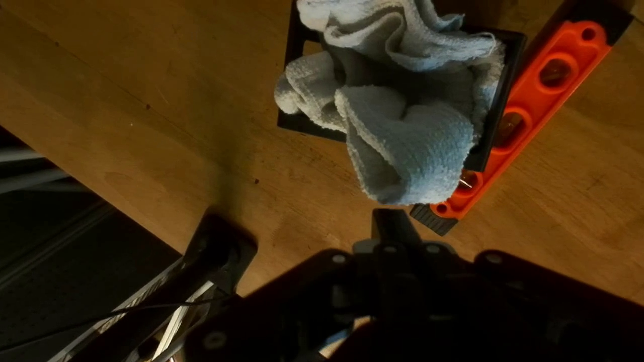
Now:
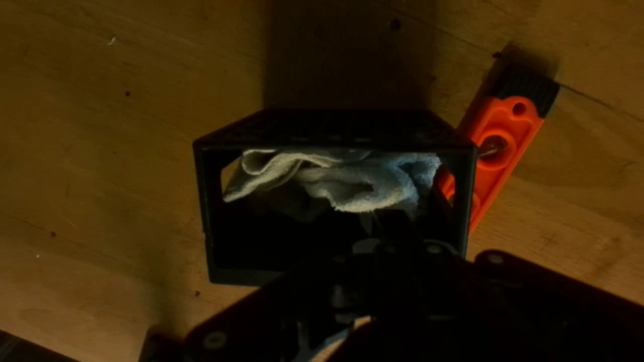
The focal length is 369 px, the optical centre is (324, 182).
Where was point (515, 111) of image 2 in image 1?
[584, 36]
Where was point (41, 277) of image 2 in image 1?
[130, 145]
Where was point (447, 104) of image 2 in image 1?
[522, 28]
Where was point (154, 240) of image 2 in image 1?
[230, 125]
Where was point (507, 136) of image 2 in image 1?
[572, 61]
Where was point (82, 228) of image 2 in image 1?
[173, 104]
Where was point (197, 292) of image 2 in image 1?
[256, 180]
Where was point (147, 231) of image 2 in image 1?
[226, 115]
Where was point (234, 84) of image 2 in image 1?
out of view
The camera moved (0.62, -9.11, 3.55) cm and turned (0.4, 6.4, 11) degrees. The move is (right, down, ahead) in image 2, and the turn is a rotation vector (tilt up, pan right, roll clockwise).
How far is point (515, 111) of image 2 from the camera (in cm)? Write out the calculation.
Same point in image 1: (584, 36)
Lens distortion: small
Corrected for the turn = (584, 36) rotated by (-0.4, -6.4, -11) degrees = (497, 8)
Disparity in y = 8 − 111 = -103 px
Pixels from centre = 8 − 182 = -174 px
Depth = (focal length × move down − pixels from centre × move ahead) / disparity = (369 × (-9.11) − (-174) × 3.55) / (-103) = (-3361.59 − (-617.7)) / (-103) = -2743.89 / (-103) = 26.6 cm
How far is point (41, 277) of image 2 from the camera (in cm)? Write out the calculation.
Same point in image 1: (130, 145)
Lens distortion: small
Corrected for the turn = (130, 145) rotated by (-0.4, -6.4, -11) degrees = (71, 190)
Disparity in y = 190 − 277 = -87 px
Pixels from centre = 190 − 182 = 8 px
Depth = (focal length × move down − pixels from centre × move ahead) / disparity = (369 × (-9.11) − 8 × 3.55) / (-87) = (-3361.59 − 28.4) / (-87) = -3389.99 / (-87) = 39.0 cm
